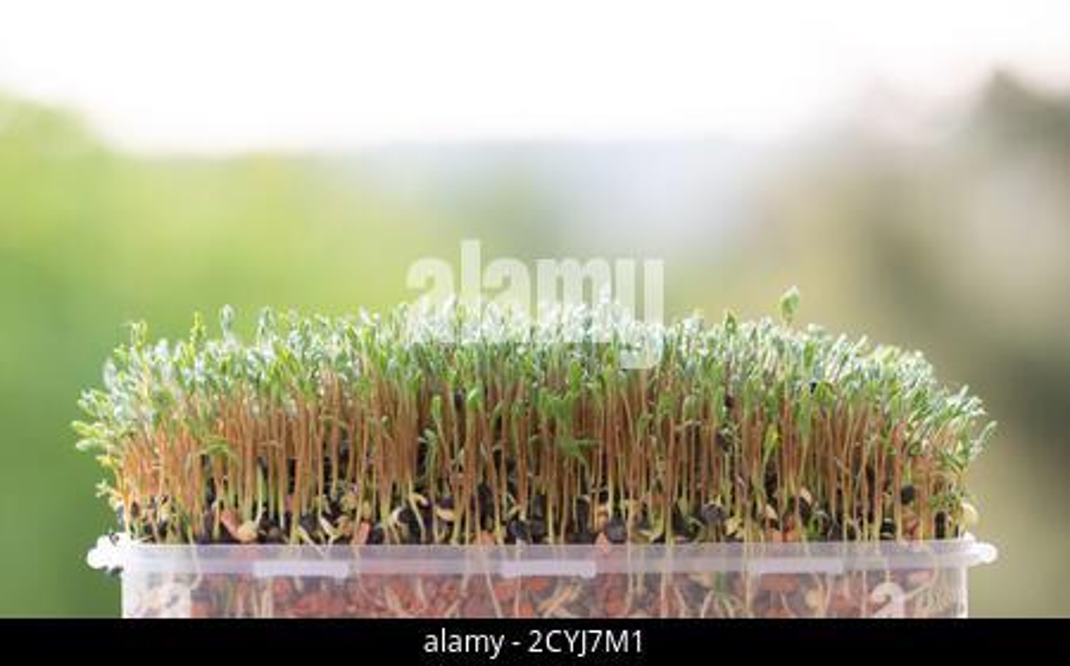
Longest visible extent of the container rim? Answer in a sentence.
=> It comes to about 17.6 cm.
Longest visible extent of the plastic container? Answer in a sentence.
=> It comes to about 17.4 cm.
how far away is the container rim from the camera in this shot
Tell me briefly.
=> Maybe 40.9 cm.
